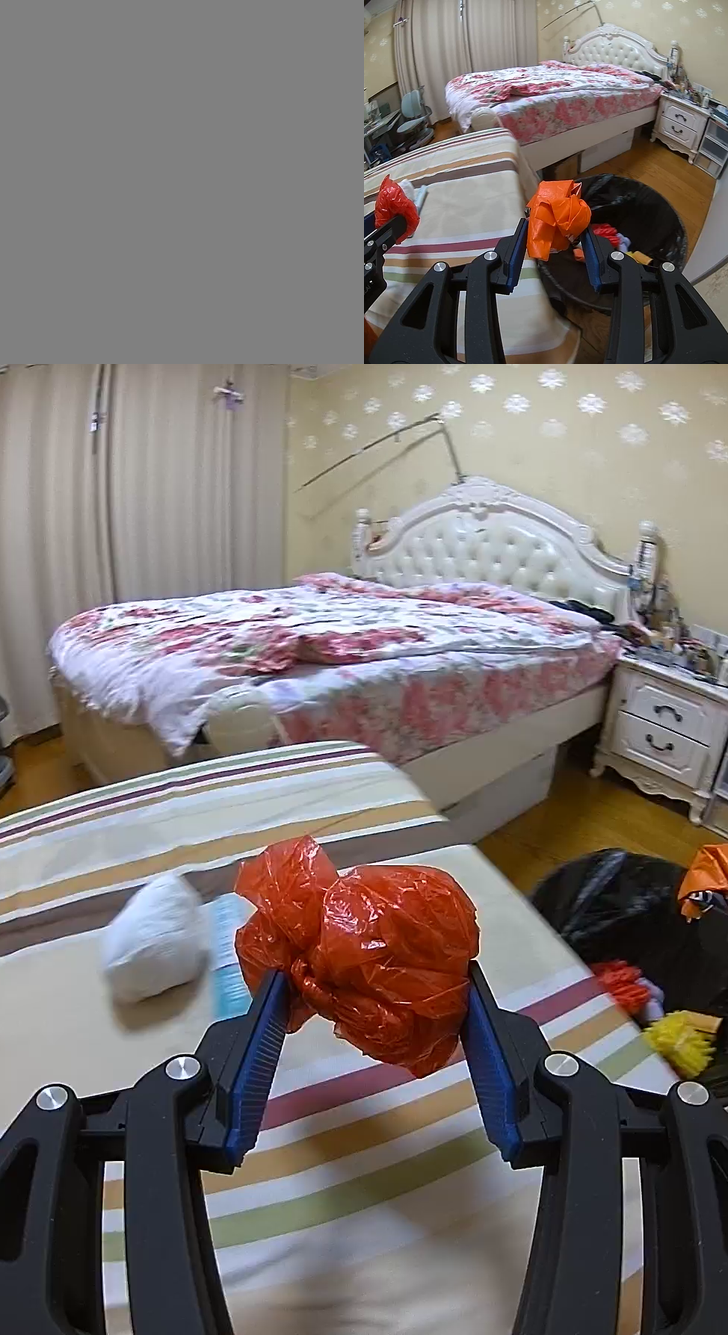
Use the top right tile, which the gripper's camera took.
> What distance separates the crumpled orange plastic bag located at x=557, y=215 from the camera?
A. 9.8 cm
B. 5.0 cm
A
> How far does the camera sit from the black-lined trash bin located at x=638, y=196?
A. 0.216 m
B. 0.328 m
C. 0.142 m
B
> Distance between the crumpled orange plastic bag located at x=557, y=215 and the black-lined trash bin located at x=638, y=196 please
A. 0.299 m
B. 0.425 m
A
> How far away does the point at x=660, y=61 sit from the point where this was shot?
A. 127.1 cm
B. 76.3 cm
A
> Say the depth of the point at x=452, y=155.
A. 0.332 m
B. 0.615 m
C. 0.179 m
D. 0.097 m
A
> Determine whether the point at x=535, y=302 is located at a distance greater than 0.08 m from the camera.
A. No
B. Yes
B
